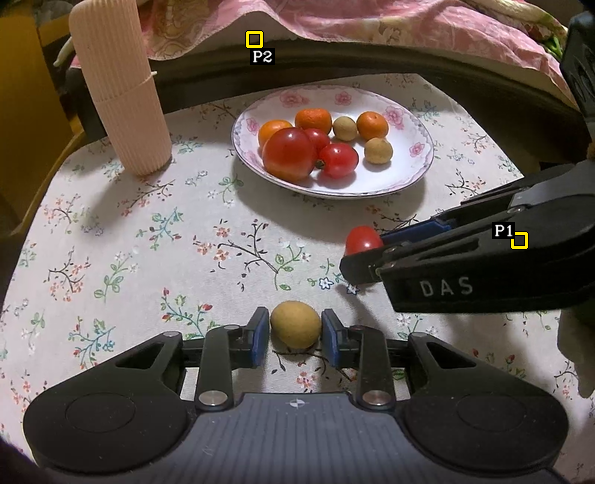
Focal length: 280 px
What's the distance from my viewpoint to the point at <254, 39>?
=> 24.7 cm.
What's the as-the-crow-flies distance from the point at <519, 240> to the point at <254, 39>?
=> 32.3 cm.
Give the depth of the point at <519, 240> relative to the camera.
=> 5.6 cm.
